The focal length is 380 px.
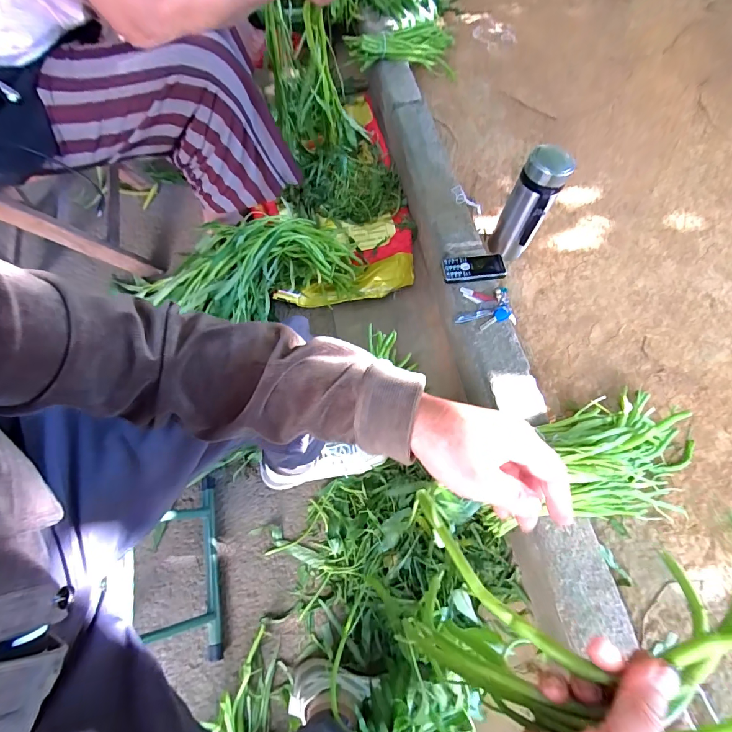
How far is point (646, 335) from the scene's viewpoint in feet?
2.679

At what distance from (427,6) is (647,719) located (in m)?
1.818

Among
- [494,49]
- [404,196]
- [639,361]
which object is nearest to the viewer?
[639,361]

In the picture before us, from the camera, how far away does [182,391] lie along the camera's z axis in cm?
28.0

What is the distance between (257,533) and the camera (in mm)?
729

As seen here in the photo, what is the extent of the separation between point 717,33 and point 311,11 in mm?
1537

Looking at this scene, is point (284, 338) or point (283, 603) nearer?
point (284, 338)

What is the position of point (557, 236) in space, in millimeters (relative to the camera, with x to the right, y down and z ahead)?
(467, -316, 934)

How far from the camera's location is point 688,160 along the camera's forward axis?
104.4cm

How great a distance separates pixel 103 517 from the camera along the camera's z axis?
367 mm

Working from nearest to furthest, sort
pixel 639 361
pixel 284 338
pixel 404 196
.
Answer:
pixel 284 338 < pixel 639 361 < pixel 404 196

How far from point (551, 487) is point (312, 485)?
571mm

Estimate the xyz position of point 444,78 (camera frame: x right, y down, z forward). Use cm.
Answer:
(24.3, -89.0, 118.9)

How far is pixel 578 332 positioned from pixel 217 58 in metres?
0.821

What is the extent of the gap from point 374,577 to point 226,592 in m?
0.271

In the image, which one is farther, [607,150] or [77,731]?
[607,150]

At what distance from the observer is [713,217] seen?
37.89 inches

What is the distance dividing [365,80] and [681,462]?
1414mm

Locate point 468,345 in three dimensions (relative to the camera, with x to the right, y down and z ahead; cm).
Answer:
(20.1, -4.1, 75.4)

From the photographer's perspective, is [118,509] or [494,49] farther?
[494,49]

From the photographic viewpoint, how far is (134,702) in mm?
313

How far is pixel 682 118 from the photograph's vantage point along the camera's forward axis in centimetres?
113.1

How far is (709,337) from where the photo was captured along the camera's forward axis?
810 millimetres
